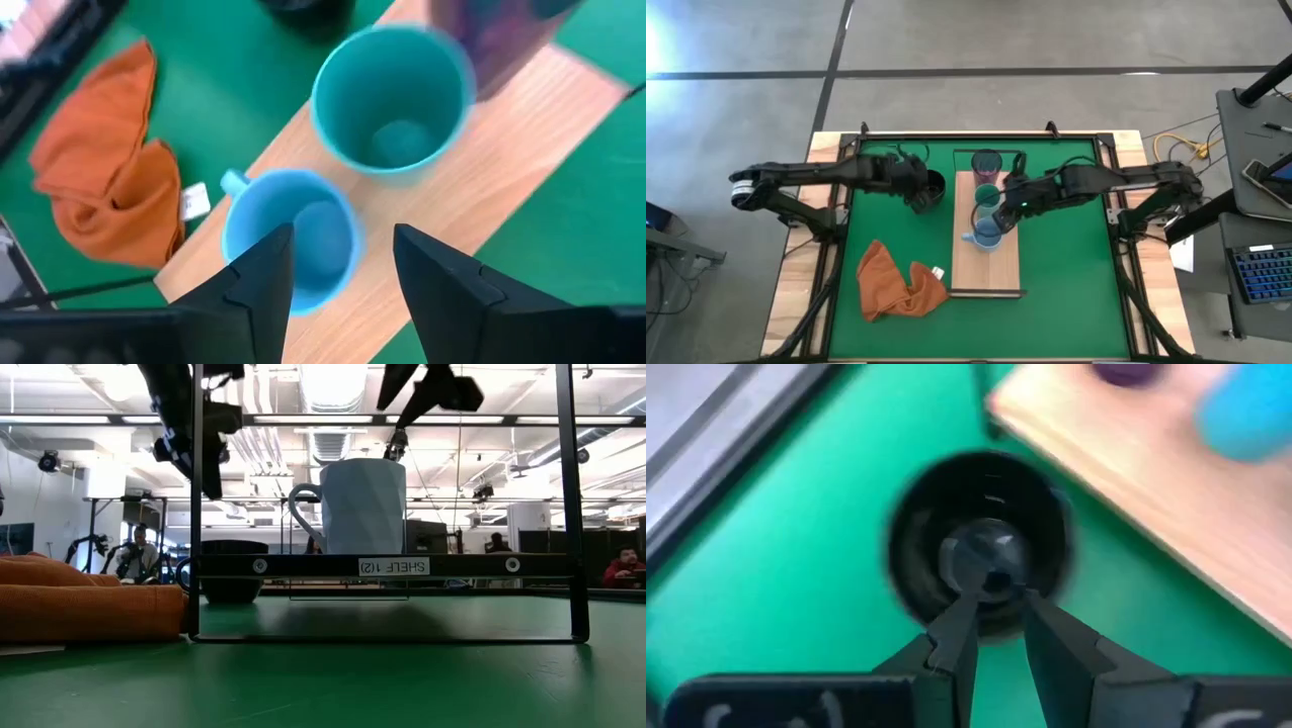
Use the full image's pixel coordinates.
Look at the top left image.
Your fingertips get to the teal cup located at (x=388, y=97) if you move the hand 4 centimeters to the right, 3 centimeters up and 15 centimeters forward.
